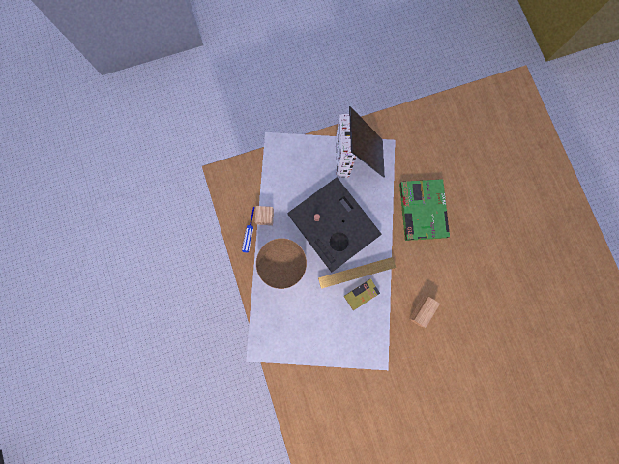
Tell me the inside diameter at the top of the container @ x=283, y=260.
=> 5.2 inches
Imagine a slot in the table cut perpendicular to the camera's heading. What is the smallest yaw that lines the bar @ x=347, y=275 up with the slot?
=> 16°
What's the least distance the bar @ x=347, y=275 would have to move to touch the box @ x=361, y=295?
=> 0.4 inches
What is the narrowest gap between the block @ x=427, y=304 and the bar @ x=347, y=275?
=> 4.4 inches
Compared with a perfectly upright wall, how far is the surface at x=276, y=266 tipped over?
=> 90°
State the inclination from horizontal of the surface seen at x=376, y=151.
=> 61°
